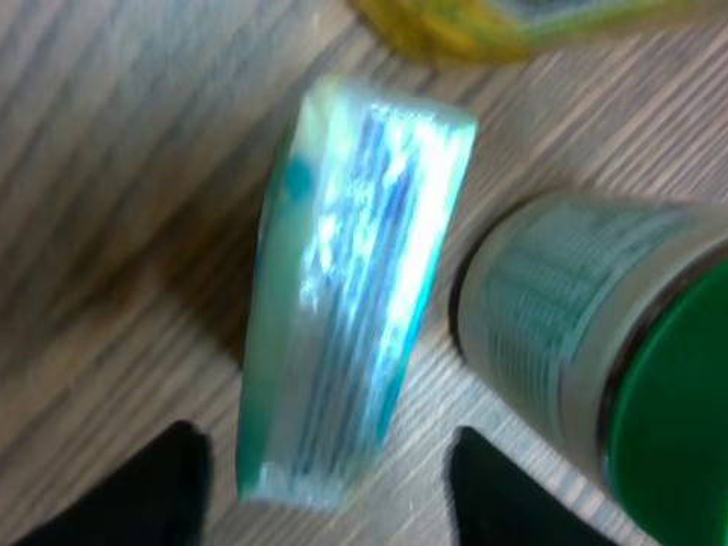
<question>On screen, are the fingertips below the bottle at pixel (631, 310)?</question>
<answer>Yes</answer>
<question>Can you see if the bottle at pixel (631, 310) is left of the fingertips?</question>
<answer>No</answer>
